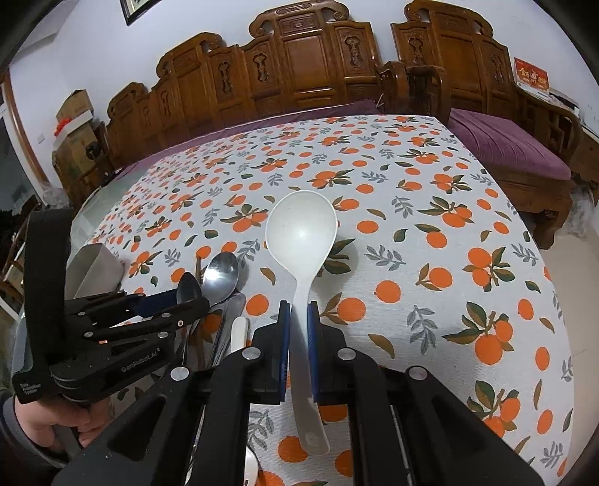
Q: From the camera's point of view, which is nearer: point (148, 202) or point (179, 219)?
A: Point (179, 219).
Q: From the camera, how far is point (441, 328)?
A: Around 5.5 inches.
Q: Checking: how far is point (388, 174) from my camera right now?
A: Around 11.1 inches.
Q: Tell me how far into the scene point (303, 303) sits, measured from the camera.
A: Around 4.8 inches.
